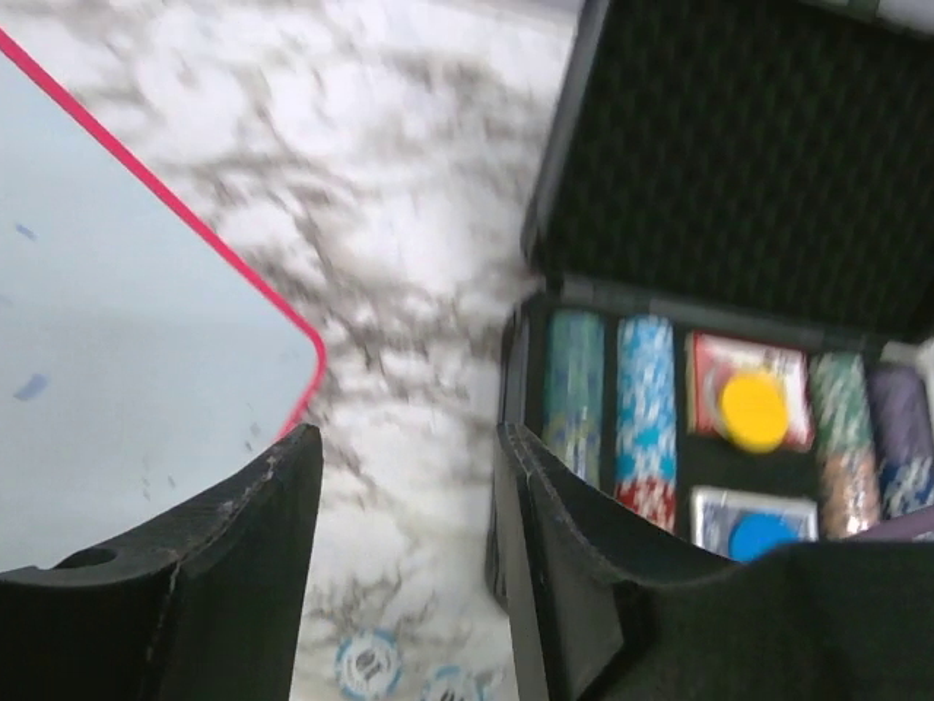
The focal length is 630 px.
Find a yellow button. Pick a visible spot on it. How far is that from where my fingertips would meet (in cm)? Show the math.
Where the fingertips would meet: at (411, 437), depth ~ 14.9 cm
Yellow button: at (752, 408), depth ~ 41.4 cm
Forward = object depth - fingertip depth = 41.4 - 14.9 = 26.5 cm
Right of the fingertips ~ 21.1 cm
Down from the fingertips ~ 1.4 cm
Straight-line distance = sqrt(forward**2 + right**2 + down**2) = sqrt(26.5**2 + 21.1**2 + 1.4**2) = 33.9 cm
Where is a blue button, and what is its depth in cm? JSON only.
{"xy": [761, 532], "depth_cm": 39.1}
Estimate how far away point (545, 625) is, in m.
0.088
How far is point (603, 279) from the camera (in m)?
0.446
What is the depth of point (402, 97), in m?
0.509
